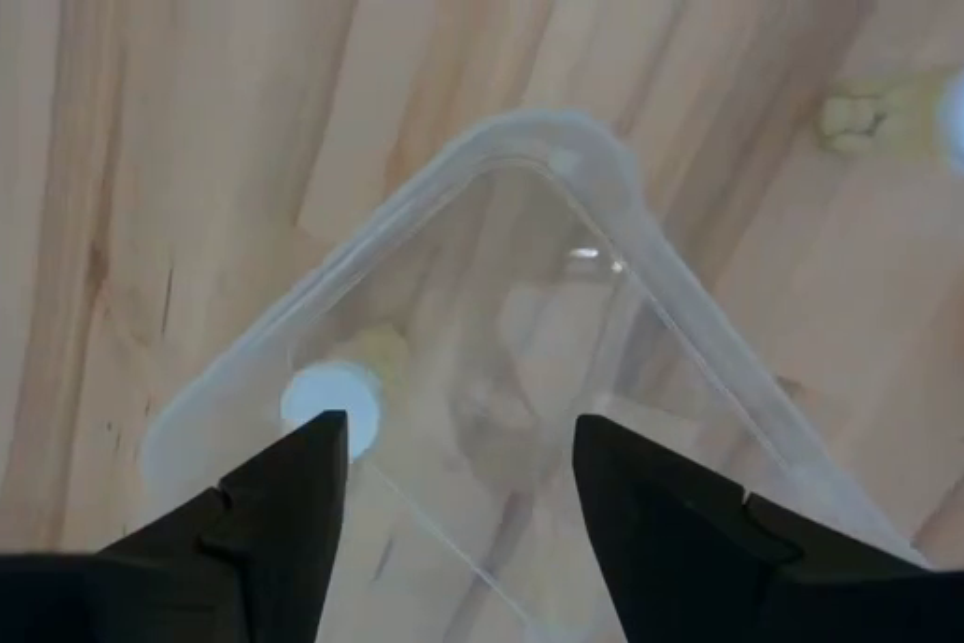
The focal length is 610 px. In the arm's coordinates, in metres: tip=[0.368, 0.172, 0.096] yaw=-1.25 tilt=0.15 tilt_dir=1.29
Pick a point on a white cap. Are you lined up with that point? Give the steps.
White cap: at (335, 384)
Going straight down, the gripper lands at: (485, 318)
Gap right in the image ≈ -0.036 m
Gap up in the image ≈ -0.003 m
Image right, in the arm's axes = (cos(yaw), sin(yaw)) = (cos(-1.25), sin(-1.25)) = (0.315, -0.949)
Image up, in the arm's axes = (-sin(yaw), cos(yaw)) = (0.949, 0.315)
Move = gap right × image right + gap up × image up = -0.036 × (0.315, -0.949) + (-0.003) × (0.949, 0.315) = (-0.014, 0.033) m
Target = tip + move = (0.368, 0.172) + (-0.014, 0.033) = (0.354, 0.205) m
Length of the move = √((-0.014)² + 0.033²) = 0.036 m
Lined up (within 0.02 m)? 0.036 ≥ 0.02, so no
